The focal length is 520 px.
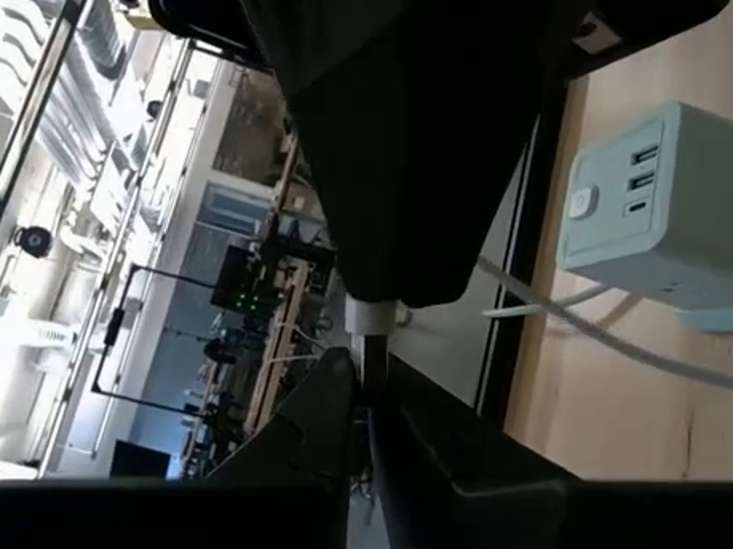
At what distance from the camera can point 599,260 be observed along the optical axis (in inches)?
9.38

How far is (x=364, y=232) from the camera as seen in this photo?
78 millimetres

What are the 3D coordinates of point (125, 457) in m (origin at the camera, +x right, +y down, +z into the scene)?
(-1.504, 1.140, 3.072)

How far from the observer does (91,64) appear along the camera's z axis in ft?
11.810

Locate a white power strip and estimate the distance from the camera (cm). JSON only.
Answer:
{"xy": [703, 201], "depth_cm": 21.3}

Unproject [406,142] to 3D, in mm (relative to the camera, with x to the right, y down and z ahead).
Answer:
(5, -18, 71)

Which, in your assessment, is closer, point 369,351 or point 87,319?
point 369,351

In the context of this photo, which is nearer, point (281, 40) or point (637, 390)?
point (281, 40)

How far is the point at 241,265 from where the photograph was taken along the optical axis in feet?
11.940

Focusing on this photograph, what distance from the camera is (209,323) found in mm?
4056

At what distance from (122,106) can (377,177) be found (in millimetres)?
4720

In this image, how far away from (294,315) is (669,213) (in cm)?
288.6

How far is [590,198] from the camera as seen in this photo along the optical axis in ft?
0.826

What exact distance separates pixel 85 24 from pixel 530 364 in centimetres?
402.3

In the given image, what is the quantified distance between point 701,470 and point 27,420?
4.852 metres

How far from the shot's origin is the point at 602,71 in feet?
1.423

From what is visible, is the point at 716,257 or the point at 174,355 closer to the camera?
the point at 716,257

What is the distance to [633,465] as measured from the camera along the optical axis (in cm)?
29.5
